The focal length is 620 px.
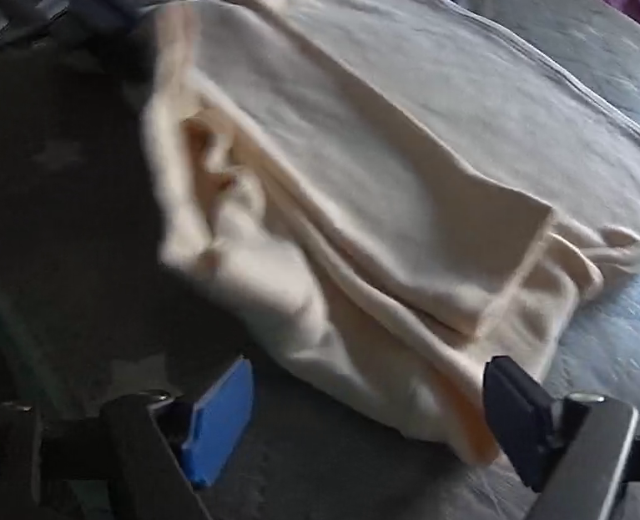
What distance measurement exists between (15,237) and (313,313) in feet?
0.36

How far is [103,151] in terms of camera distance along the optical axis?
0.24 metres

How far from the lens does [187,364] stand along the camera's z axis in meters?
0.19

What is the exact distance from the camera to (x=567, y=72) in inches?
16.94

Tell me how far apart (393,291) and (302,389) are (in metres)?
0.05

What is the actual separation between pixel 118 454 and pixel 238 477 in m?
0.09

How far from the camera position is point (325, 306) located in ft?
0.65

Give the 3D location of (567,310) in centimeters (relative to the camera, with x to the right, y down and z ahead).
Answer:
(9.5, 2.0, 22.6)

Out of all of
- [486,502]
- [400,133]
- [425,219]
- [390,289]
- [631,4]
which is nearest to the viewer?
[486,502]

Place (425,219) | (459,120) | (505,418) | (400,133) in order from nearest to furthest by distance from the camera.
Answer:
(505,418), (425,219), (400,133), (459,120)

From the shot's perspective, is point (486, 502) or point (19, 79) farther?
point (19, 79)

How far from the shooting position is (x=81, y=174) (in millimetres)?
231

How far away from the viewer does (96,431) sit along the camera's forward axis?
0.09 m

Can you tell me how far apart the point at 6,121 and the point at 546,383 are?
0.25 meters

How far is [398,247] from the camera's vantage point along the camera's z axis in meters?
0.23

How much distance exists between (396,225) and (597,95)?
25.1cm

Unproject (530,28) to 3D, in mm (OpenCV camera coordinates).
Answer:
(176, -194, 475)

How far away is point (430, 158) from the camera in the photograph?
26.4 centimetres

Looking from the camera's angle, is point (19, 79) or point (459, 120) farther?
point (459, 120)

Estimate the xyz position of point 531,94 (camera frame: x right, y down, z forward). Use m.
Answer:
(0.134, -0.105, 0.369)

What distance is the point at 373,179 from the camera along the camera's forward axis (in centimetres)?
25.4

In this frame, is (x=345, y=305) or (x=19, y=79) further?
(x=19, y=79)
